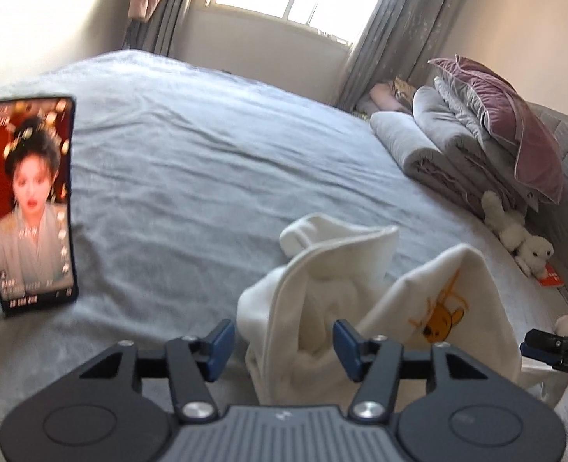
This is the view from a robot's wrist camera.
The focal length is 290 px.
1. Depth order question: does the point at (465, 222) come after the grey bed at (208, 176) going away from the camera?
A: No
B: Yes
B: Yes
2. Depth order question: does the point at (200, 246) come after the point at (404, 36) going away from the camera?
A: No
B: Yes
A: No
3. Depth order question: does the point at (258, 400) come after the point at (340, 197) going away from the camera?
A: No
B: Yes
A: No
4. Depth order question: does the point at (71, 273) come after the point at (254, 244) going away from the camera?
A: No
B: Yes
A: No
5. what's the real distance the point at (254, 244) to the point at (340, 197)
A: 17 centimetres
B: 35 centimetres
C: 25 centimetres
C: 25 centimetres
